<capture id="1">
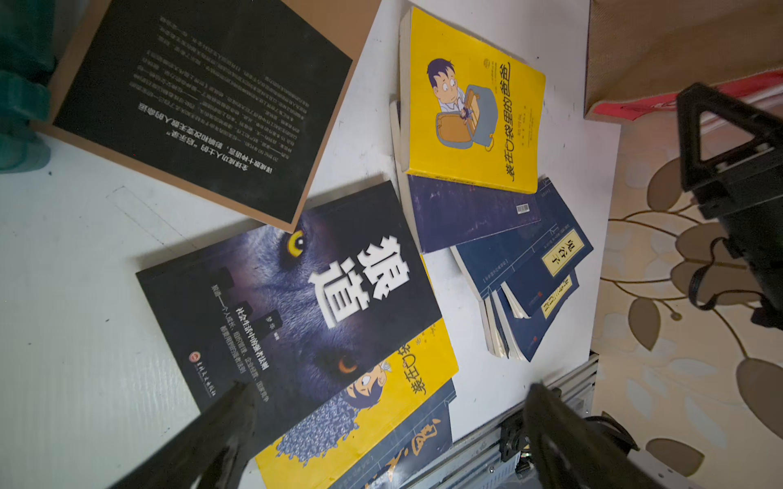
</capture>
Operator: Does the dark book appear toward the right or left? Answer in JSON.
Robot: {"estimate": "left"}
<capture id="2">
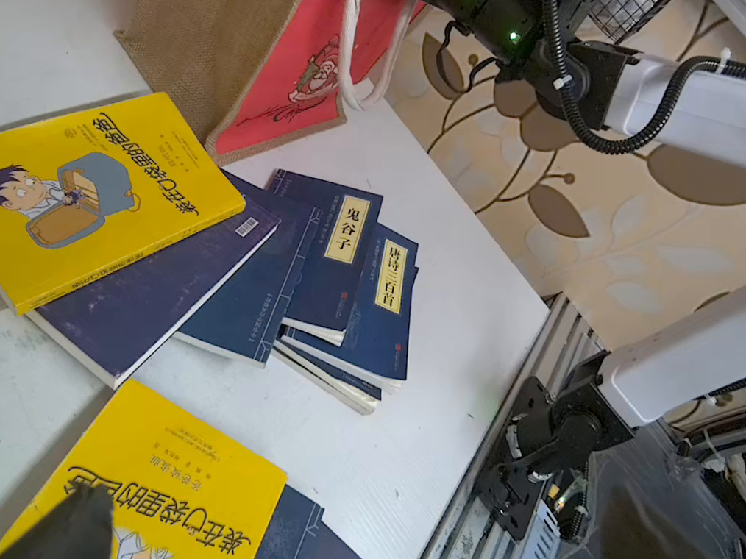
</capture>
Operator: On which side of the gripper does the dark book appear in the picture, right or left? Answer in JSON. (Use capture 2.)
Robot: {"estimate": "left"}
